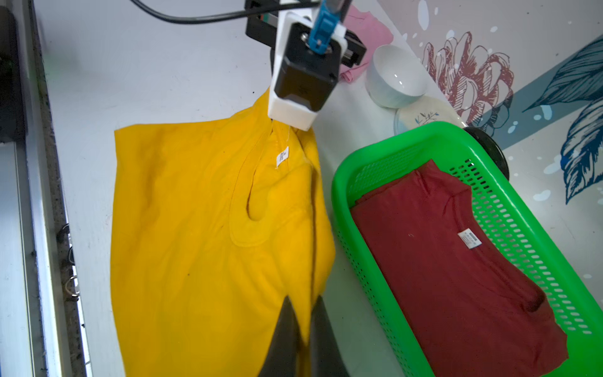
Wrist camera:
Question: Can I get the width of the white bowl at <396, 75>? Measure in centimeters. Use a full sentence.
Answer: The width across the white bowl at <396, 75> works out to 11.8cm.

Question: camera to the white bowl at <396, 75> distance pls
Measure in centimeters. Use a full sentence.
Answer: From where the picture was taken, the white bowl at <396, 75> is about 43.1cm away.

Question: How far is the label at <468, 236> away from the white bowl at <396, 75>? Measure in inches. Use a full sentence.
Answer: Going straight from the label at <468, 236> to the white bowl at <396, 75> covers 12.2in.

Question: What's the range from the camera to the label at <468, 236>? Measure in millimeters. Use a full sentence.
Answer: Seen from the camera, the label at <468, 236> lies at a depth of 326mm.

